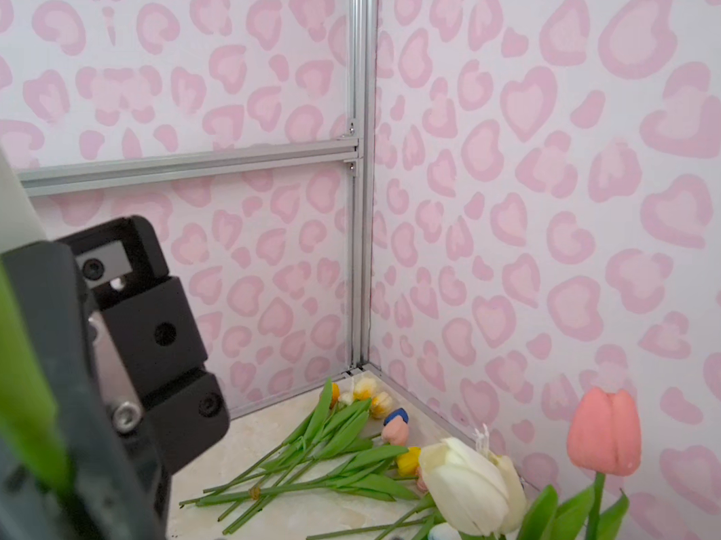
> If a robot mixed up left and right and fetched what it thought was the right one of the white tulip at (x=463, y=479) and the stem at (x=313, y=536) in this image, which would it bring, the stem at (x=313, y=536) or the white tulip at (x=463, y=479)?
the stem
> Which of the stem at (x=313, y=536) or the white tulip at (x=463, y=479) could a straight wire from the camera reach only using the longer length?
the stem
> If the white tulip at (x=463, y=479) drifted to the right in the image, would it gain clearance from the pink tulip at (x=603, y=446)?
no
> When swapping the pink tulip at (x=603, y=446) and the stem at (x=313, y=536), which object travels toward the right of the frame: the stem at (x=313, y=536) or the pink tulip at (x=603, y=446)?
the stem
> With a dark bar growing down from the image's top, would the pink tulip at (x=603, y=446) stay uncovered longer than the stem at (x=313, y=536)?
no
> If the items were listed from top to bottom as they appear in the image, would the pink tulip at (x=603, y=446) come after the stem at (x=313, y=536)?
no
